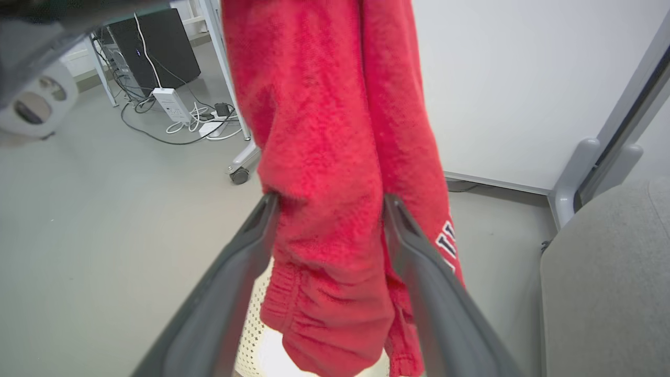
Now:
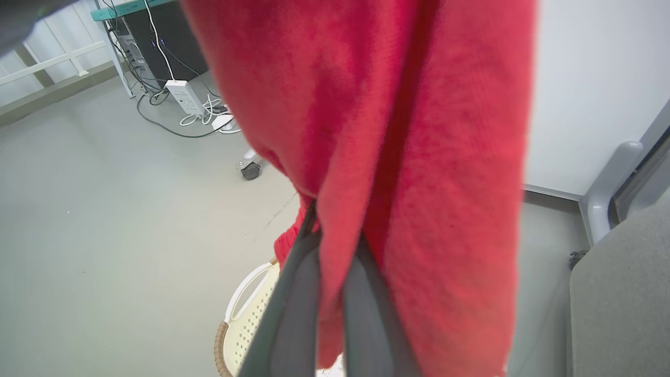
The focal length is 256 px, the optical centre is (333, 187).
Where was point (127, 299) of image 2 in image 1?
[117, 303]
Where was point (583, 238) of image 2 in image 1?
[553, 229]
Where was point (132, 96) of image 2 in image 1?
[115, 105]
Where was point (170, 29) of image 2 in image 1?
[156, 39]
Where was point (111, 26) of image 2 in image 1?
[96, 35]
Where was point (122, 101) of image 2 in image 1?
[105, 110]
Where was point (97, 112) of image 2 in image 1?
[79, 121]
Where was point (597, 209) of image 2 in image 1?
[564, 201]
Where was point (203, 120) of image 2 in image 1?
[190, 128]
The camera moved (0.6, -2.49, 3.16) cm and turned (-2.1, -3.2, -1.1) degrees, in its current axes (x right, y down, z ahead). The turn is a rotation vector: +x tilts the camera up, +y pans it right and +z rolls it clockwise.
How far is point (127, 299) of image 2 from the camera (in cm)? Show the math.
Match in image 1: (117, 303)
Lens distortion: too large to triangulate
Depth by eye ≈ 60.4 cm
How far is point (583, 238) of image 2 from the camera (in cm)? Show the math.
Match in image 1: (553, 229)
Lens distortion: too large to triangulate
Depth by eye ≈ 59.0 cm
